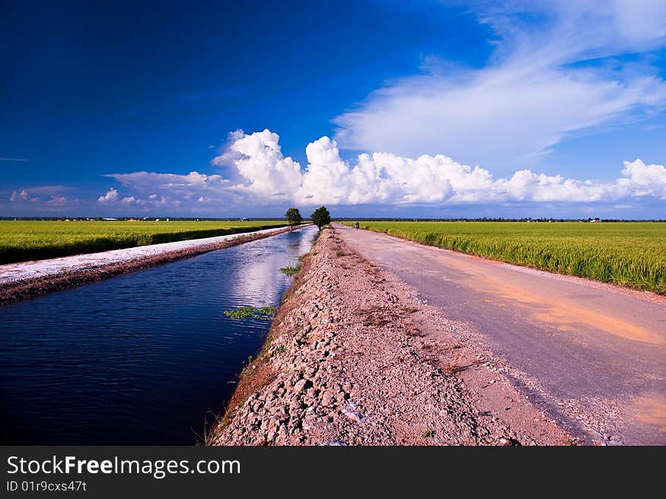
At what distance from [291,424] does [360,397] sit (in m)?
1.12

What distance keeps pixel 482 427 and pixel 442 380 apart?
134 cm

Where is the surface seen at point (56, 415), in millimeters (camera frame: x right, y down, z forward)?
(-5069, 3055, 6494)

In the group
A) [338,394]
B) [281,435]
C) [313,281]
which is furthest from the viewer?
[313,281]

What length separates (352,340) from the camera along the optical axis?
7.83m

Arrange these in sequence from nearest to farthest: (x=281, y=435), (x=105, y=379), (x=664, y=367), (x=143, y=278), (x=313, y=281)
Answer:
1. (x=281, y=435)
2. (x=664, y=367)
3. (x=105, y=379)
4. (x=313, y=281)
5. (x=143, y=278)

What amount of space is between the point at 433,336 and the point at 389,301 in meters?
3.47

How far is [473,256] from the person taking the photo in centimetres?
2811

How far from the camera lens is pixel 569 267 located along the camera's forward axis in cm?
1806

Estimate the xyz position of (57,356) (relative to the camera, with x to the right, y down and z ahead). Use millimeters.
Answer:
(-7098, 2759, 9117)

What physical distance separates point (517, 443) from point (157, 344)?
30.9 feet

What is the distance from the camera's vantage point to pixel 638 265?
14562mm

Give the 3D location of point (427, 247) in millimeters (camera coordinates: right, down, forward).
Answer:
(10077, -188, 37706)

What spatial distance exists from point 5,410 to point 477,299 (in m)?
12.4

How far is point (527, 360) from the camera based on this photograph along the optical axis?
6616 millimetres

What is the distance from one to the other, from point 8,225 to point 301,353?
289 feet

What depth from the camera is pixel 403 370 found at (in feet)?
20.0

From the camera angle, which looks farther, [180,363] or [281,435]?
[180,363]

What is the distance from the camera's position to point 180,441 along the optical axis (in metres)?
5.83

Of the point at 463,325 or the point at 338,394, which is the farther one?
the point at 463,325

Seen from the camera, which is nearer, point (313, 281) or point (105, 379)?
point (105, 379)

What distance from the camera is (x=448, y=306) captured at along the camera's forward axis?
11018 millimetres

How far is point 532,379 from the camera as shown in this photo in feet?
18.9
